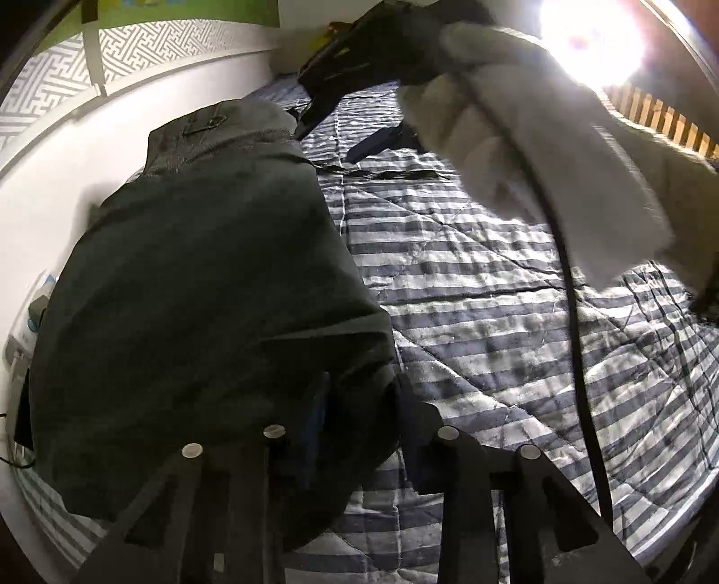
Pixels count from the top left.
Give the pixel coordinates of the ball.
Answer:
not in the image
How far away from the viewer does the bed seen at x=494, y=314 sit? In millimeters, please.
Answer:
169
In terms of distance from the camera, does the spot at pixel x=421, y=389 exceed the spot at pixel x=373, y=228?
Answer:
no
